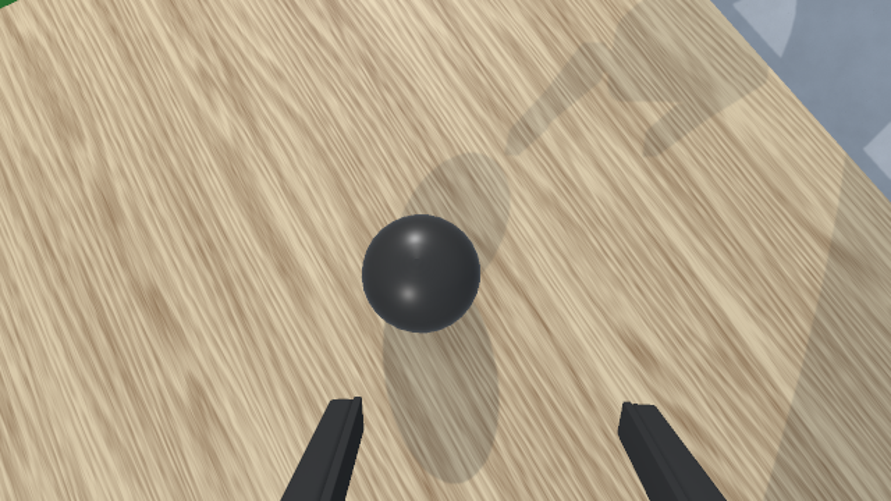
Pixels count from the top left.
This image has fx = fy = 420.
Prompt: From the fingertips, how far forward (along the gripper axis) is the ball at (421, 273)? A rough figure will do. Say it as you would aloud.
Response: eighty-seven millimetres

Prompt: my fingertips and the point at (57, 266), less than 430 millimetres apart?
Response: yes

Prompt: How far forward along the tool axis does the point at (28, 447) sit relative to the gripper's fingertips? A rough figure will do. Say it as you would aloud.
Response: ninety millimetres

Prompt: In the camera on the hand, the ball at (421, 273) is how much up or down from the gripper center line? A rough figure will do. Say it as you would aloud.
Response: up: nine millimetres

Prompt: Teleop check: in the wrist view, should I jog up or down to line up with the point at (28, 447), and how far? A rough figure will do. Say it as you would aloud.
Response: down: one hundred seven millimetres

